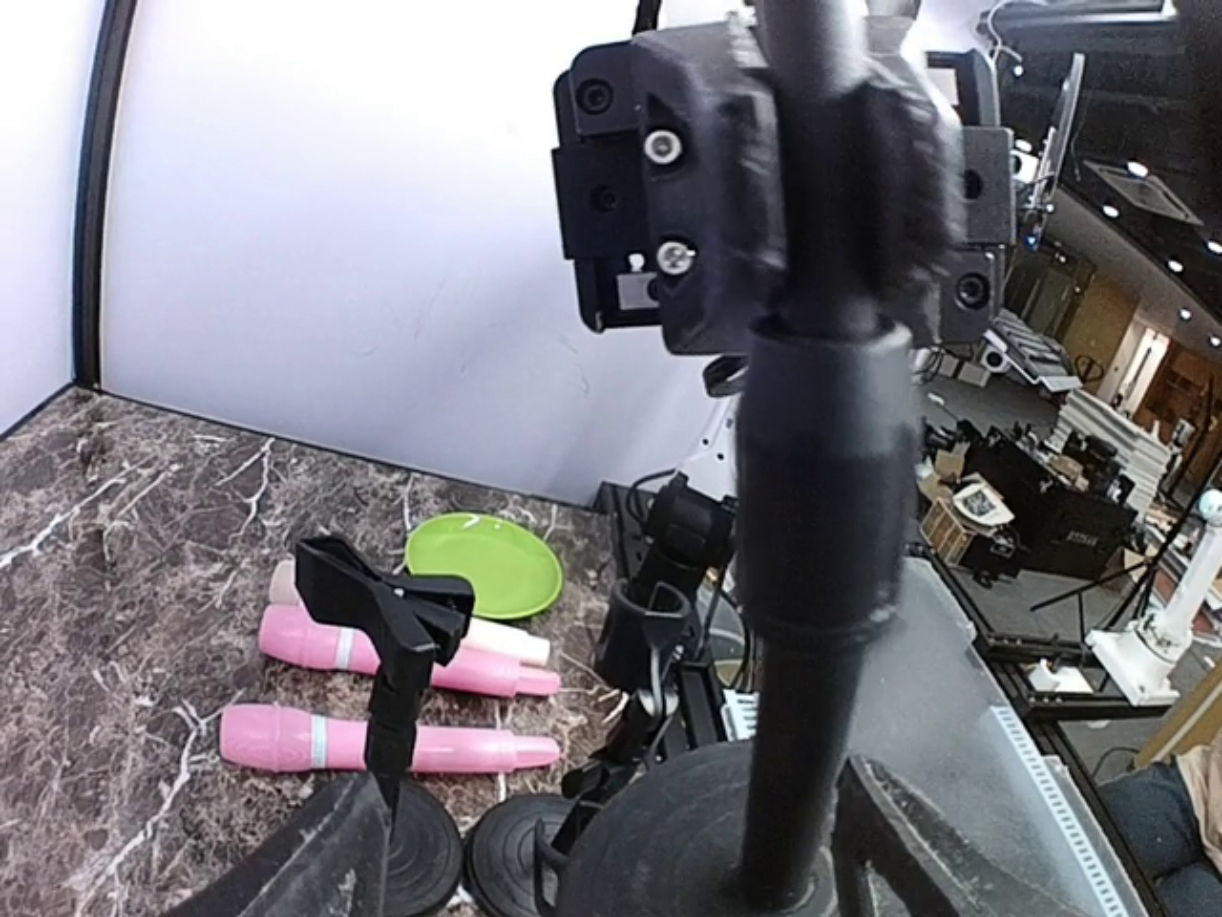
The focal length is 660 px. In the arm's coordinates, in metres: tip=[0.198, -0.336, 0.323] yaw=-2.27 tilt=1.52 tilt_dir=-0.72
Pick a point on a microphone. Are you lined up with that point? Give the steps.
Microphone: pixel (287, 740)
Spot straight below the gripper: (610, 808)
Gap right in the image ≈ -0.125 m
Gap up in the image ≈ 0.178 m
Image right, in the arm's axes = (cos(yaw), sin(yaw)) = (cos(-2.27), sin(-2.27)) = (-0.644, -0.765)
Image up, in the arm's axes = (-sin(yaw), cos(yaw)) = (0.765, -0.644)
Move = gap right * image right + gap up * image up = -0.125 * (-0.644, -0.765) + 0.178 * (0.765, -0.644) = (0.217, -0.019) m
Goal = tip + move = (0.198, -0.336) + (0.217, -0.019) = (0.415, -0.355) m
Distance to move = sqrt(0.217^2 + (-0.019)^2) = 0.218 m
Lined up (within 0.02 m)? 0.218 >= 0.02, so no
